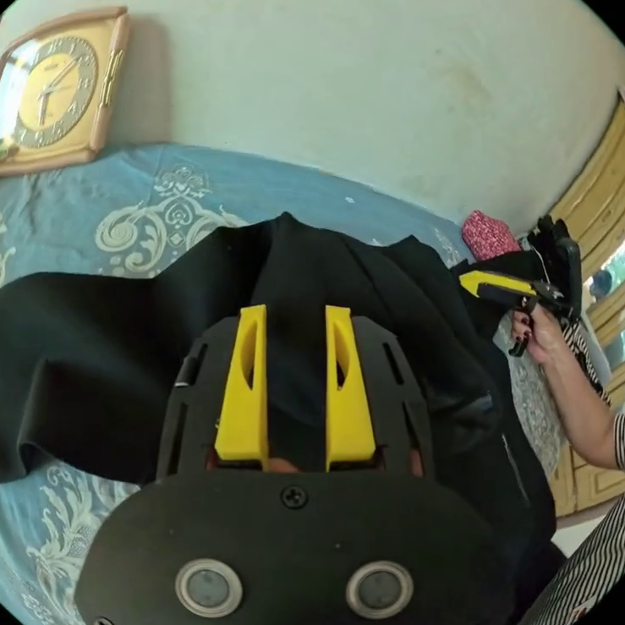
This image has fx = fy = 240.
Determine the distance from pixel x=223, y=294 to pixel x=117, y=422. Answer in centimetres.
15.2 centimetres
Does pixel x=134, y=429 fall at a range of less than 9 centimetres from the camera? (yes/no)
no
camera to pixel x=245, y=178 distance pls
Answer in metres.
Estimated at 0.438 metres.
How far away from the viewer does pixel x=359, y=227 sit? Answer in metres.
About 0.502 metres.
